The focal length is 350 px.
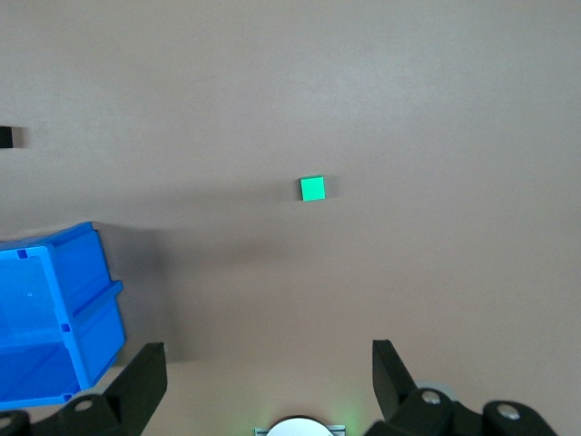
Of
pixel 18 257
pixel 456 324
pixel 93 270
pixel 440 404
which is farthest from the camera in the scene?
pixel 456 324

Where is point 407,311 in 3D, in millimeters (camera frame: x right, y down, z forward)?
(209, 167, 639)

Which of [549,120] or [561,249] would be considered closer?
[549,120]

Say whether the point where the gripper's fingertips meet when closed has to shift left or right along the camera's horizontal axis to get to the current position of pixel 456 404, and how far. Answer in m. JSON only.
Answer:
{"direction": "right", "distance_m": 0.059}

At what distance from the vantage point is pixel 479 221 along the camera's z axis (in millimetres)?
592

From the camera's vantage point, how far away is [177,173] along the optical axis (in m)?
0.591

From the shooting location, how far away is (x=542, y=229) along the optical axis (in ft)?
1.942

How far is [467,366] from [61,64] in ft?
2.896

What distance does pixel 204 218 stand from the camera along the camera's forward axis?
0.609 meters

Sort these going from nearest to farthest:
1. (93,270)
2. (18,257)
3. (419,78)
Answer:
(18,257)
(419,78)
(93,270)

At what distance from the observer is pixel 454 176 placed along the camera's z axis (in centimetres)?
57.5

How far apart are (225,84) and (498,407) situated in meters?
0.551

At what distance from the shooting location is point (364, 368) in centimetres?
67.2

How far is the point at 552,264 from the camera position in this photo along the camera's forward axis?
60.7 cm

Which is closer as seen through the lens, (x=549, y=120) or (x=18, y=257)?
(x=18, y=257)

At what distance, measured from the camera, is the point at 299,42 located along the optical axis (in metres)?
0.533

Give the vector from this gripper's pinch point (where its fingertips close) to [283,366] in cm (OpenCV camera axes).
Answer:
(-0.7, 22.5, 51.4)

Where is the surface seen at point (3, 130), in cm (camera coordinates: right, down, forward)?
(-46.6, -14.3, 56.0)

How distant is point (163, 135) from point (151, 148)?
0.102 ft

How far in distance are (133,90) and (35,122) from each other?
178 millimetres

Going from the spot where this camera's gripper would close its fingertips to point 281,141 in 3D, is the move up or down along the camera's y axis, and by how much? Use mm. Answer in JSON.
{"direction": "up", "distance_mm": 187}

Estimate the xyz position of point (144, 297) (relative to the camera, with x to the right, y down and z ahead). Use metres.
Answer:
(-0.275, 0.145, 0.651)

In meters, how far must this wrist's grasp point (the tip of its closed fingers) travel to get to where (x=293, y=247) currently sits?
0.453

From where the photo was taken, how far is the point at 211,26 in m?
0.531

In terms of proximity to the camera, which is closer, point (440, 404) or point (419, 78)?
point (440, 404)

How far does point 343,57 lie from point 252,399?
25.55 inches

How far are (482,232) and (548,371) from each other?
0.315 m
